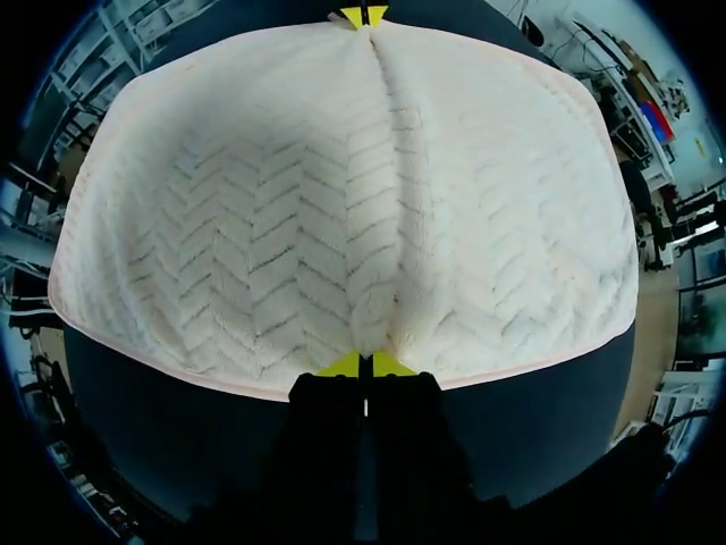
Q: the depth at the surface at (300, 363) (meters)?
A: Roughly 0.11 m.
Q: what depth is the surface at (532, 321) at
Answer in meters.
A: I'd say 0.12 m.
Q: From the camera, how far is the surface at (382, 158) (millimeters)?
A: 130 mm, roughly.
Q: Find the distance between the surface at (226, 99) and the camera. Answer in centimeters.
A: About 14 cm from the camera.
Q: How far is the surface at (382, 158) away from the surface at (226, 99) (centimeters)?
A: Somewhere around 15 cm.
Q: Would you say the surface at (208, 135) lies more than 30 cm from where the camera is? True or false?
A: False.
